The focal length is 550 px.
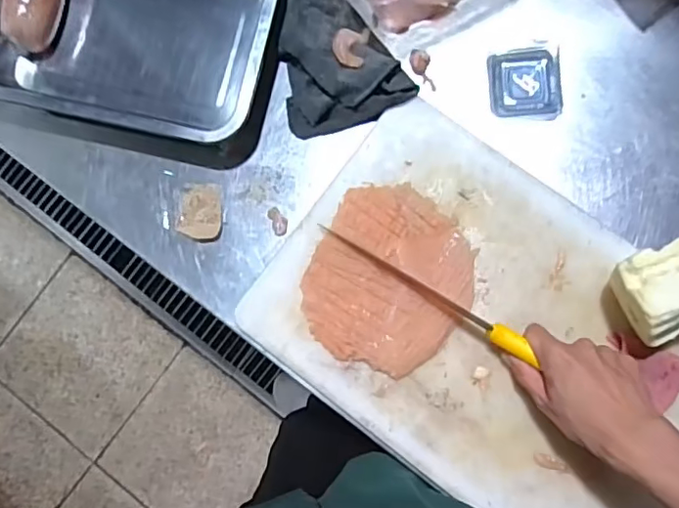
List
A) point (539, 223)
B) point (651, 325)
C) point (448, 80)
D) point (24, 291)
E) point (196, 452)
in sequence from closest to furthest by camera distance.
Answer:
point (651, 325)
point (539, 223)
point (448, 80)
point (196, 452)
point (24, 291)

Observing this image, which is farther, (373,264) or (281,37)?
(281,37)

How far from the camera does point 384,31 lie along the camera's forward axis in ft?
2.002

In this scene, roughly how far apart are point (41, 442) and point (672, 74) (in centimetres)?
163.1

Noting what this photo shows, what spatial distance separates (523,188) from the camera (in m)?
0.542

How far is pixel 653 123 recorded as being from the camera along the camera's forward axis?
54.0 cm

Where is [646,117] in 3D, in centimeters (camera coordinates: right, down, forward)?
(30.7, -13.5, 54.2)

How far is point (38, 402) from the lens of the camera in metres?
1.534

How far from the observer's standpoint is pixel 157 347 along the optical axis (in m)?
1.496

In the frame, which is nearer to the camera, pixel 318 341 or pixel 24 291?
pixel 318 341

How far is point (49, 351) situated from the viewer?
156.2 cm

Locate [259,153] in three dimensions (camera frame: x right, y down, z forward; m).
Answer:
(-0.082, -0.103, 0.615)

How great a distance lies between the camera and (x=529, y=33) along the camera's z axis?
57.3cm

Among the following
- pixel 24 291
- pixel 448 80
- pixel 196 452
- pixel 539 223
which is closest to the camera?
pixel 539 223

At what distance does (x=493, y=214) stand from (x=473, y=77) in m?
0.146

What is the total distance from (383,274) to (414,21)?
10.59 inches

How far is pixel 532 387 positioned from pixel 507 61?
12.96 inches

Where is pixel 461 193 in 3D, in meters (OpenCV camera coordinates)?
(0.123, -0.058, 0.552)

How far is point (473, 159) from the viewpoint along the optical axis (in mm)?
556

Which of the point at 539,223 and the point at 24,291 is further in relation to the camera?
the point at 24,291

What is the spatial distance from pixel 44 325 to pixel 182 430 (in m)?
0.491

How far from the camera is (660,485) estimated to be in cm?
35.4

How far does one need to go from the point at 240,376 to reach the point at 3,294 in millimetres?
720
